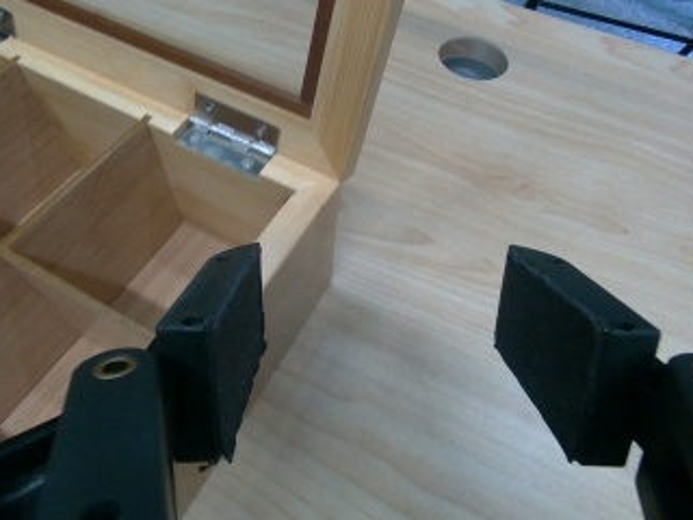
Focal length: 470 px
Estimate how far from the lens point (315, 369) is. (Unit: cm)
20.7 cm.
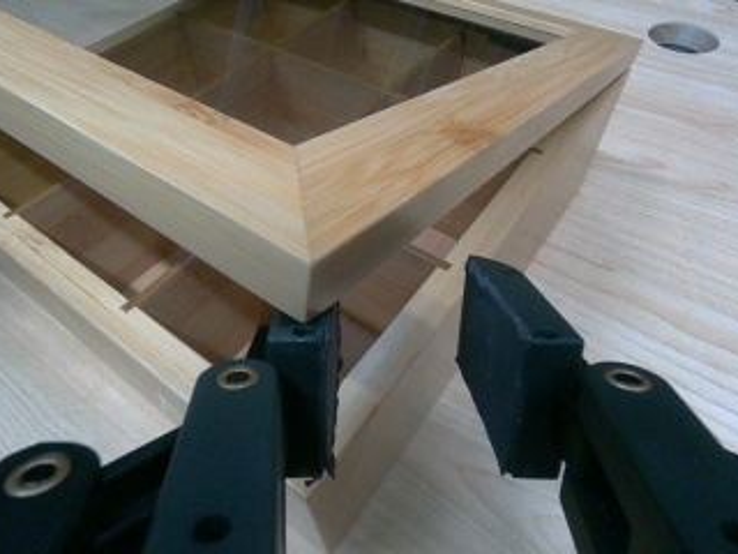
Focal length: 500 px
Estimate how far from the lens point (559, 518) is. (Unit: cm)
18.0 cm.
